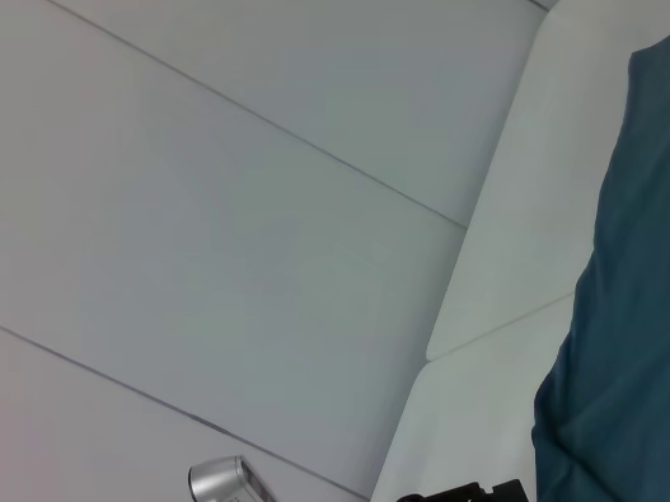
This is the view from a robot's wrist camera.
Query: camera distance: the point at (324, 207) less than the point at (43, 441)? Yes or no?
Result: no
Query: camera distance: the point at (485, 231) less than the point at (532, 23)? Yes or no?
Result: yes
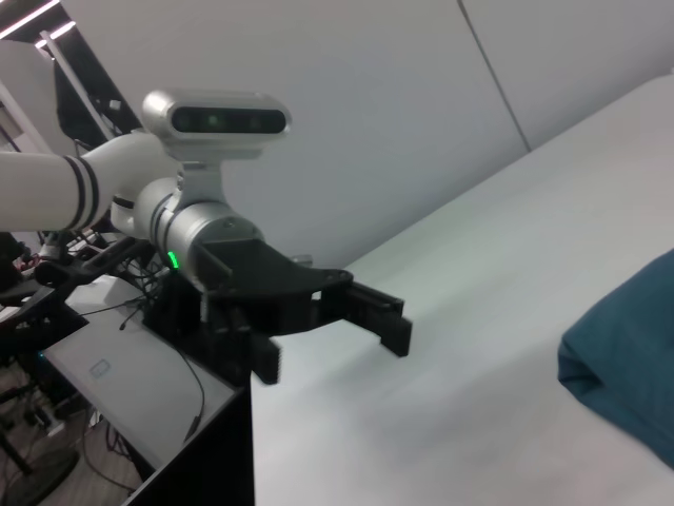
Query: camera distance: the point at (623, 402) less than the point at (312, 425)? Yes or no?
Result: yes
Query: camera distance: the point at (554, 363) less than the point at (158, 480)? Yes or no?
Result: yes
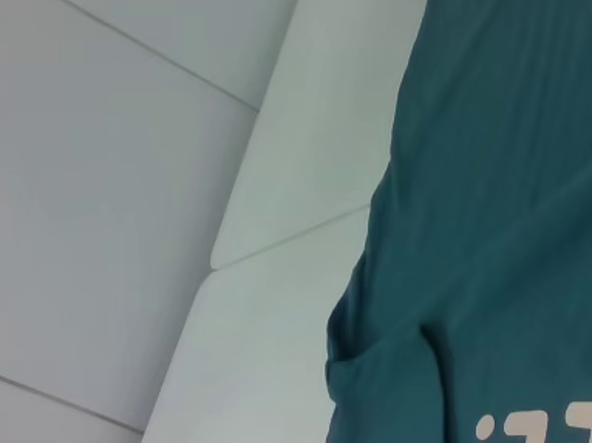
Query: camera distance: the point at (271, 101) less than the point at (521, 145)? Yes or no?
Result: no
Query: camera distance: the point at (223, 335) less than the point at (492, 88)? Yes or no?
Result: no
